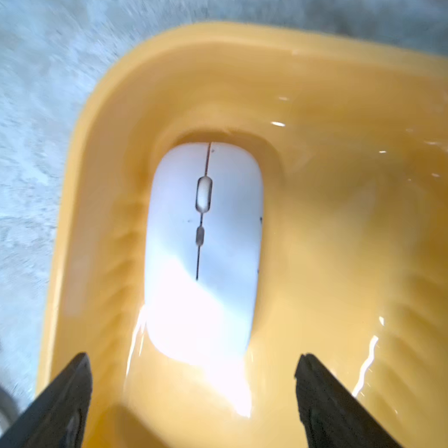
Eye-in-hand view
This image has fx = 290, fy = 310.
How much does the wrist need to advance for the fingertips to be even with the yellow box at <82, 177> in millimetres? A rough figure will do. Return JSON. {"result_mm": 36}
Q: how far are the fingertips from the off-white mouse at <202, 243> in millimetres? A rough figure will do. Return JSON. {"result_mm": 54}
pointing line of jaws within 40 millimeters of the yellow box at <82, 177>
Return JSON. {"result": false}
